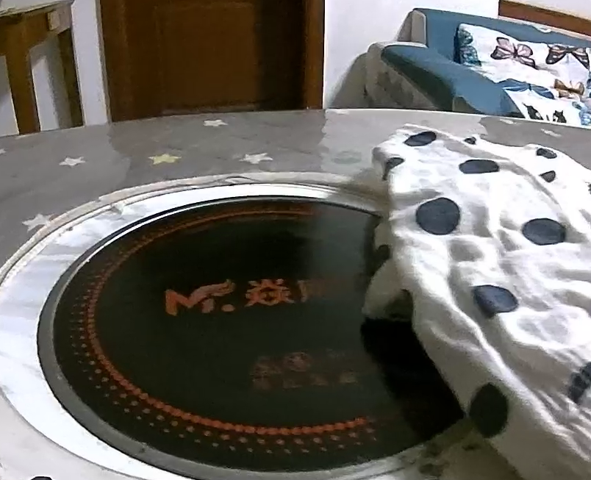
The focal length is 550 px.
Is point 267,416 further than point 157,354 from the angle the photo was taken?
No

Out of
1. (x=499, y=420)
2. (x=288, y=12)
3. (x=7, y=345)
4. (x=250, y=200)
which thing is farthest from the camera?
(x=288, y=12)

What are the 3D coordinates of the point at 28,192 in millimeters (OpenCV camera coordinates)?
(-202, -43, 384)

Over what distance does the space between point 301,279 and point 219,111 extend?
226.4 cm

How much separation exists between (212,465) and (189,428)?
0.80 inches

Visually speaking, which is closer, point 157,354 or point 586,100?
point 157,354

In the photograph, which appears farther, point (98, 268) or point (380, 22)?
point (380, 22)

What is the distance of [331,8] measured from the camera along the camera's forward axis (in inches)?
82.18

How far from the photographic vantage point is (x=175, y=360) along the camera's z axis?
22.6 centimetres

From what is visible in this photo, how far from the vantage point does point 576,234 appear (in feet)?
0.730

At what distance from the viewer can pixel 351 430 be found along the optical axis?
0.193 m

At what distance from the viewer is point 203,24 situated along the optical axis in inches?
88.82

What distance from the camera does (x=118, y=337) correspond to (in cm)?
23.9

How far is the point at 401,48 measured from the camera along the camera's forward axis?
1.886 m

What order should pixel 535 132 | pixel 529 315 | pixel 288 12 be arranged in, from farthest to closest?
pixel 288 12 → pixel 535 132 → pixel 529 315

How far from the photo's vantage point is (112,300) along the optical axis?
0.868ft

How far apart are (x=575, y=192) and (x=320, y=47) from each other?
6.290 feet

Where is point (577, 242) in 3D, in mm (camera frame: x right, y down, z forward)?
(125, -4, 220)

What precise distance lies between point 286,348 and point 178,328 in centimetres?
5.2

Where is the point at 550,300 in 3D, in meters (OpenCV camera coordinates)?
(0.099, 0.019, 0.195)

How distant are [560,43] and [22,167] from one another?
2.303 meters

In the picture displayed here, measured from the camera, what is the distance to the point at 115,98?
2123 millimetres

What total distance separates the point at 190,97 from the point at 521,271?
233.9 centimetres
